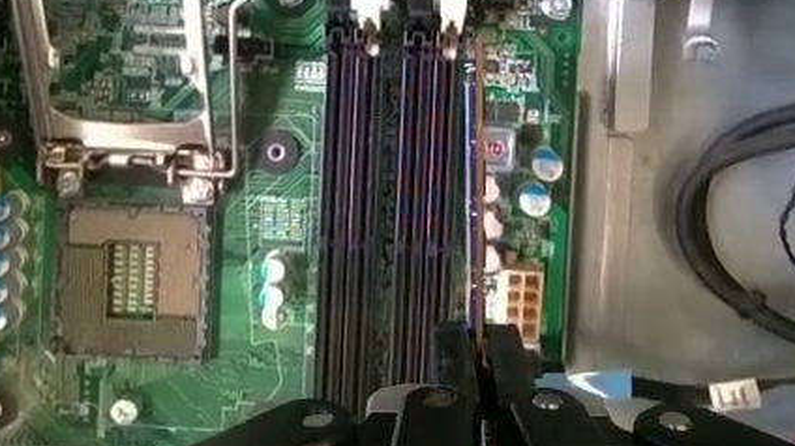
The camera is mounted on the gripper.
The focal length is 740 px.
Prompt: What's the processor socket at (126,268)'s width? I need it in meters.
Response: 0.040 meters

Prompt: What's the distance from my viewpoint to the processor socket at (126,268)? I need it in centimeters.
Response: 20.1 centimeters

